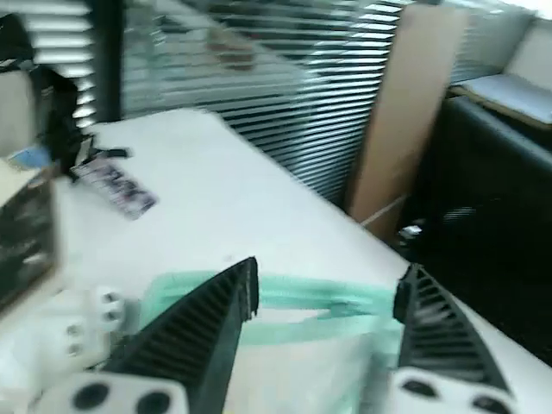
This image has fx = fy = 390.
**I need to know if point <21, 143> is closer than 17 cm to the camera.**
no

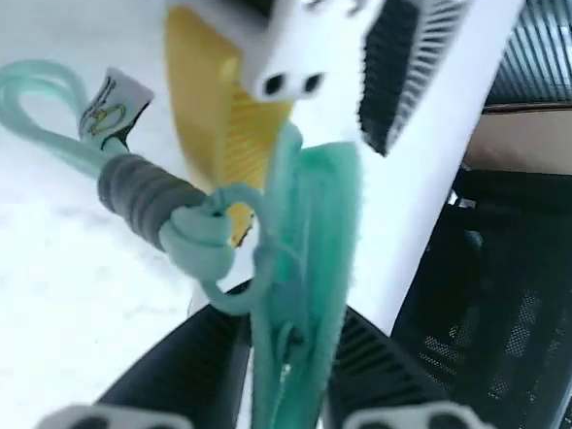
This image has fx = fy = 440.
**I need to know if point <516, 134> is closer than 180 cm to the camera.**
yes

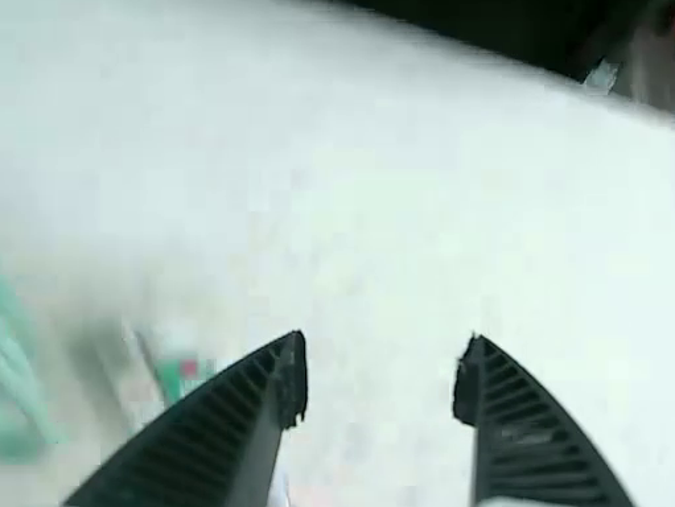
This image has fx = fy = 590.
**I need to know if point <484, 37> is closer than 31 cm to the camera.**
no

